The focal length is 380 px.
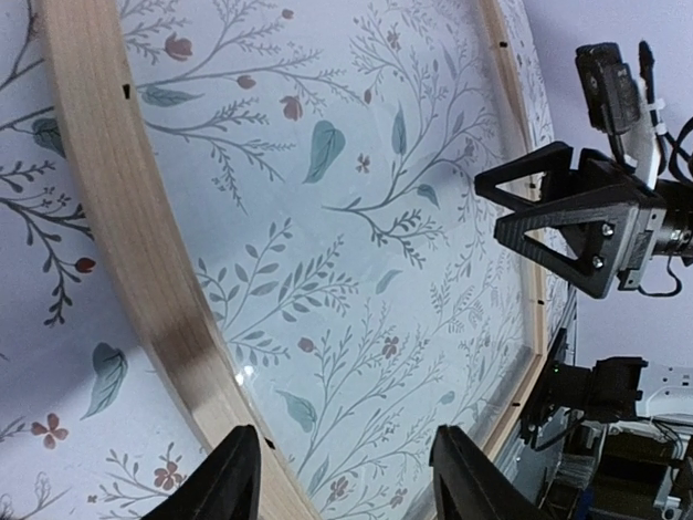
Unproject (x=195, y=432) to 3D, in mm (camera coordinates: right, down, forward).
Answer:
(-58, 67, 128)

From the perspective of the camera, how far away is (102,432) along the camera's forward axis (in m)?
0.10

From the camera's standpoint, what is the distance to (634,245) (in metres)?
0.17

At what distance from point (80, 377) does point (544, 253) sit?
22.6cm

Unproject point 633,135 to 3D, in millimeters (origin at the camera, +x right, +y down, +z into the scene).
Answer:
(175, -75, 174)

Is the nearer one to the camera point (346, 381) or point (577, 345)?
point (346, 381)

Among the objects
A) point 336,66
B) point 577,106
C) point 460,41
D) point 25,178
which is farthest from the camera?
point 577,106

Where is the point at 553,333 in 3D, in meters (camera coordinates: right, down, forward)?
(0.314, 0.113, 0.507)

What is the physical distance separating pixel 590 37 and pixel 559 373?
491 mm

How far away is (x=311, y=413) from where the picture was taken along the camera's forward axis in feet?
0.56

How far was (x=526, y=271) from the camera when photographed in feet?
1.17

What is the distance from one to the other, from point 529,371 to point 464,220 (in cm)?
21.2

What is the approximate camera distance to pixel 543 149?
24.2 cm

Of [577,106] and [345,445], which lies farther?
[577,106]

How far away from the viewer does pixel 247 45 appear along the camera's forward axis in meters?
0.13

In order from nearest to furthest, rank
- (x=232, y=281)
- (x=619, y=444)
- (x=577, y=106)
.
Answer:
(x=232, y=281)
(x=577, y=106)
(x=619, y=444)

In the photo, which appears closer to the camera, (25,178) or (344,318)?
(25,178)

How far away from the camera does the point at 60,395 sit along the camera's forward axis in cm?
9.2

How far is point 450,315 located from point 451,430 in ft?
0.58

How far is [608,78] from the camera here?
15.8 cm

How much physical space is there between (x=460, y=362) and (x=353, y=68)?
220mm

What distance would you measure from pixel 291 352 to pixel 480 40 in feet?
1.01

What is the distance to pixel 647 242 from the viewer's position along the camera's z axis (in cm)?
17.2
